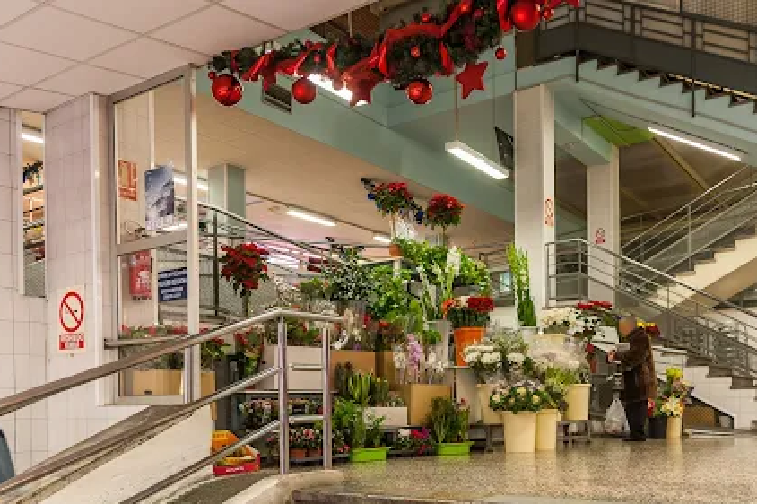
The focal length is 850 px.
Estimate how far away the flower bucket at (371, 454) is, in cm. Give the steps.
Opposite edges: (349, 456), (387, 453)
Actual size: about 29.9 cm
Apparent size = sqrt((387 - 349)^2 + (456 - 453)^2) = 38 px
Depth = focal length * actual size / apparent size = 850 * 29.9 / 38 = 668.8 cm
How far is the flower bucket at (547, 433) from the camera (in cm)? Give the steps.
Opposite edges: (548, 408), (546, 451)
Actual size: about 39.3 cm
Apparent size = sqrt((548 - 546)^2 + (451 - 408)^2) = 43 px
Depth = focal length * actual size / apparent size = 850 * 39.3 / 43 = 776.9 cm
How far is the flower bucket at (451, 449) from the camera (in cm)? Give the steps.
Opposite edges: (435, 450), (470, 448)
Actual size: about 30.9 cm
Apparent size = sqrt((470 - 435)^2 + (450 - 448)^2) = 35 px
Depth = focal length * actual size / apparent size = 850 * 30.9 / 35 = 750.4 cm
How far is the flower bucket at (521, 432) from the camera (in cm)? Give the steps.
Opposite edges: (519, 411), (519, 453)
Actual size: about 37.1 cm
Apparent size = 453 - 411 = 42 px
Depth = focal length * actual size / apparent size = 850 * 37.1 / 42 = 750.8 cm
